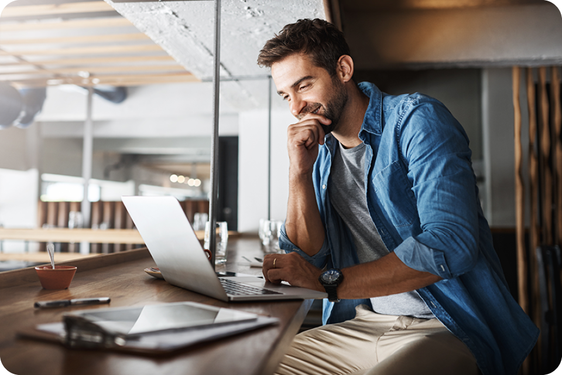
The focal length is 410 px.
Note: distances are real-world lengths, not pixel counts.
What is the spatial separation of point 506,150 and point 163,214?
4.01 meters

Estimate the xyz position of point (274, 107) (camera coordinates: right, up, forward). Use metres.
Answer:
(-0.06, 0.68, 3.48)

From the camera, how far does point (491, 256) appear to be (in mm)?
1146

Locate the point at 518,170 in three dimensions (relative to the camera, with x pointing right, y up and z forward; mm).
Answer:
(1866, 135, 3191)

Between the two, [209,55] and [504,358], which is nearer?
[504,358]

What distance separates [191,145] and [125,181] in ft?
11.7

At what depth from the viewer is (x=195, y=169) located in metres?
12.4

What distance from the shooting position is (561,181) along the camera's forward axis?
126 inches

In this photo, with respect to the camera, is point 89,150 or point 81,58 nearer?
point 81,58

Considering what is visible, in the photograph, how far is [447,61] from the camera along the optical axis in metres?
2.91

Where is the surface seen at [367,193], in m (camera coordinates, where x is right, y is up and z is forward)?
(0.27, -0.02, 1.24)

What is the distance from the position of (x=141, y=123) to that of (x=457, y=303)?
6.90 m

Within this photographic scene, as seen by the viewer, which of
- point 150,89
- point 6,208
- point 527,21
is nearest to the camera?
point 527,21

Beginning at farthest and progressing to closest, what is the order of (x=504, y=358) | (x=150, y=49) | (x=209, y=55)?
1. (x=150, y=49)
2. (x=209, y=55)
3. (x=504, y=358)

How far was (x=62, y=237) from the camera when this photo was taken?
3850 millimetres

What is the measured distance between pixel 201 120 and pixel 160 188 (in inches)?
278

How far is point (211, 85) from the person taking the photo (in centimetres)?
383

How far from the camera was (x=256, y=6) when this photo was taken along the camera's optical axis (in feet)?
5.49

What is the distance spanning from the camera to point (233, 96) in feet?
10.5

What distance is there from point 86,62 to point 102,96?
6.05 feet

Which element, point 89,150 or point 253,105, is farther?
point 89,150

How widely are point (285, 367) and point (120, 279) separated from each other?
525 mm

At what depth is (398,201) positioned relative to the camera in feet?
3.84
